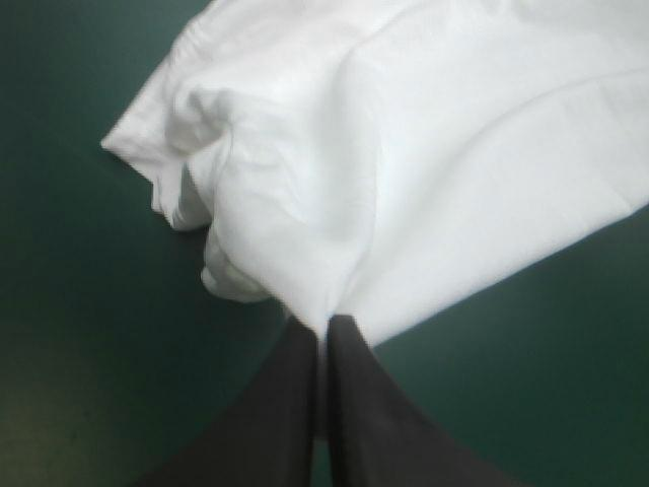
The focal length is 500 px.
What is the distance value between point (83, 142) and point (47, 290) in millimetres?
95

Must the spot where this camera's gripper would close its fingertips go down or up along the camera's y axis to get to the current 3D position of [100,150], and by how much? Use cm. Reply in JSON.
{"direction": "up", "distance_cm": 7.5}

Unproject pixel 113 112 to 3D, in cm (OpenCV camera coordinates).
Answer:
(-13.4, -6.9, 32.7)

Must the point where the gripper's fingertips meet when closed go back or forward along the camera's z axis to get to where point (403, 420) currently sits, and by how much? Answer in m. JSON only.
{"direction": "back", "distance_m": 0.046}

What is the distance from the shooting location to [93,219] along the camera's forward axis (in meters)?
0.32

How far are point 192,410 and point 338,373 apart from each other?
25.5 centimetres

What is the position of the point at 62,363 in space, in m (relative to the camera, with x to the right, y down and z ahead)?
(-0.155, 0.087, 0.304)

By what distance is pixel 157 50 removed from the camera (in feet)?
1.10

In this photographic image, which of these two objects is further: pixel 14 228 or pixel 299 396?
pixel 14 228

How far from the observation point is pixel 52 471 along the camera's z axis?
29.8 centimetres

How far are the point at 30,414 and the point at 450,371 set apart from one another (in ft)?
0.85

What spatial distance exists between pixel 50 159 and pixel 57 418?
158 mm

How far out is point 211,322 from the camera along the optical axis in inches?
12.63

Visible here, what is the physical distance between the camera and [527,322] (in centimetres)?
34.4

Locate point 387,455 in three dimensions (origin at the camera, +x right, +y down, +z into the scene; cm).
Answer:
(0.9, 3.0, 6.5)

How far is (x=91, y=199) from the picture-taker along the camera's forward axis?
31.9 cm

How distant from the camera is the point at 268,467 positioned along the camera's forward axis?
6.1 cm

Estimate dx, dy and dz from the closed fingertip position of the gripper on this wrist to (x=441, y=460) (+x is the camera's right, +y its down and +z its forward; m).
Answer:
(0.014, -0.001, -0.056)

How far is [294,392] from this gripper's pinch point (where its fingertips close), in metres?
0.04

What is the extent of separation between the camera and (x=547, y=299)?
13.70 inches

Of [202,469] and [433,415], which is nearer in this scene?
[202,469]

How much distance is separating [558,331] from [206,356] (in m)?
0.24

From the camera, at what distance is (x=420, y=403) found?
0.33m
